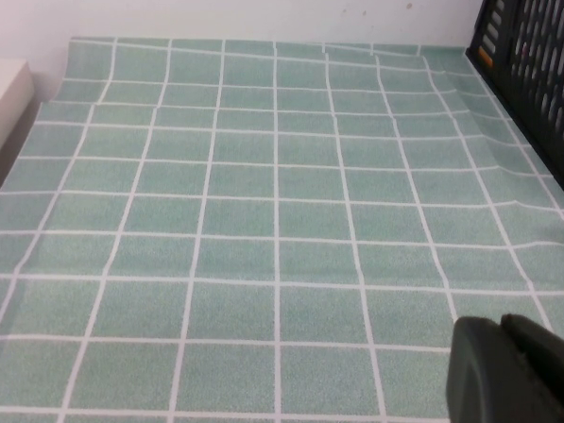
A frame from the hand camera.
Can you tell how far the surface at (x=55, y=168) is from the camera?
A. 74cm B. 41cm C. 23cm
B
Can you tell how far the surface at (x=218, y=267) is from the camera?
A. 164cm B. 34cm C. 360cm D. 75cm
B
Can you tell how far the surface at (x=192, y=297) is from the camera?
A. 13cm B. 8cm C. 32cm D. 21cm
C
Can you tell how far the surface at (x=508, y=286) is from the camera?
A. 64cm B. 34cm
B
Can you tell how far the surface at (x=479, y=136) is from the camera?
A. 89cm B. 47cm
B
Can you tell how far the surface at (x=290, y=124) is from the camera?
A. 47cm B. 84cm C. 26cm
A
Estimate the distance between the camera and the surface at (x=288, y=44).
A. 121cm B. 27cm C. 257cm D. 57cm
D
